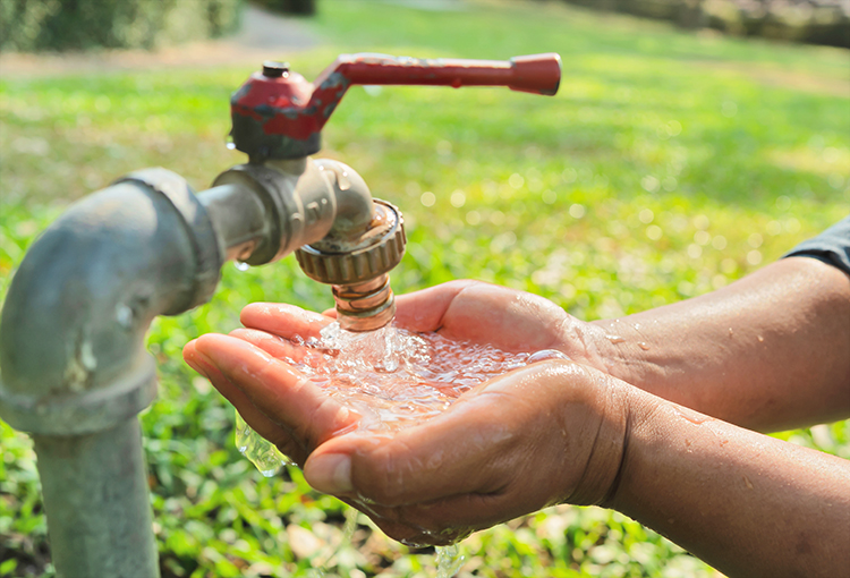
Question: How wide do my fingers need to spread to hold the red lever handle at pixel (x=309, y=105)? Use cm. Use a full sentence.
Answer: The breadth of the red lever handle at pixel (x=309, y=105) is about 2.9 centimetres.

Question: How wide is the brass faucet fitting, for grasping purposes? Use cm. Use a full sentence.
Answer: A gripper closing on the brass faucet fitting needs an opening of about 3.1 centimetres.

Question: How long is the red lever handle at pixel (x=309, y=105) in reality? Use cm. Use a full sentence.
Answer: Physically, the red lever handle at pixel (x=309, y=105) is about 9.5 centimetres in length.

Question: How far off is the brass faucet fitting from whoever took this picture? Use cm. Use a full sentence.
Answer: In this image, the depth of the brass faucet fitting is roughly 35.6 centimetres.

